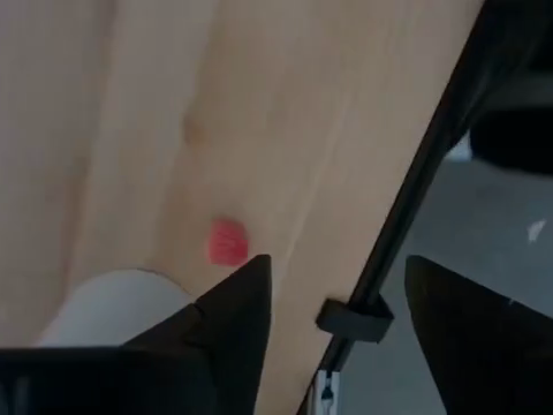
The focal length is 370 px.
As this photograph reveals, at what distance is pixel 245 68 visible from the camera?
221mm

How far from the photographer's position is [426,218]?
0.891 ft

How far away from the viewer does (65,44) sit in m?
0.207

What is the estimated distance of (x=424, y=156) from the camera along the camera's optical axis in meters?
0.253

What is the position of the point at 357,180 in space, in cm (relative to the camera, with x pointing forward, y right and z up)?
(25.5, 5.7, 1.9)

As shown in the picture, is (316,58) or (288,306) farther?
(288,306)

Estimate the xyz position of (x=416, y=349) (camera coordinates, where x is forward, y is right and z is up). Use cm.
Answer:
(31.8, 12.4, -12.6)

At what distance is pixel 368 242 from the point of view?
275 millimetres

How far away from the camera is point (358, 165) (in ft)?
0.824

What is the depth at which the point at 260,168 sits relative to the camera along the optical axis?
0.244 meters

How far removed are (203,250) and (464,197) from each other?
0.194m

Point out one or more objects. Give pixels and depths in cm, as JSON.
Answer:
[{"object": "black table rail", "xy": [418, 173], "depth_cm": 25.8}, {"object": "white plant pot", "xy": [118, 302], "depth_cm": 22.6}]

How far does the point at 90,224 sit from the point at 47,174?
0.124 feet

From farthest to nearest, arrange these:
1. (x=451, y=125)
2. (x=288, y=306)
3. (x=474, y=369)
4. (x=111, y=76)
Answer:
(x=288, y=306)
(x=451, y=125)
(x=111, y=76)
(x=474, y=369)

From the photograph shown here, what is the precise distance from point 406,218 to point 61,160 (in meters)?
0.229

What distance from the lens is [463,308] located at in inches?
2.80

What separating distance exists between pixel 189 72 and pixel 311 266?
155 mm

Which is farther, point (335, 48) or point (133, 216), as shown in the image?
point (133, 216)
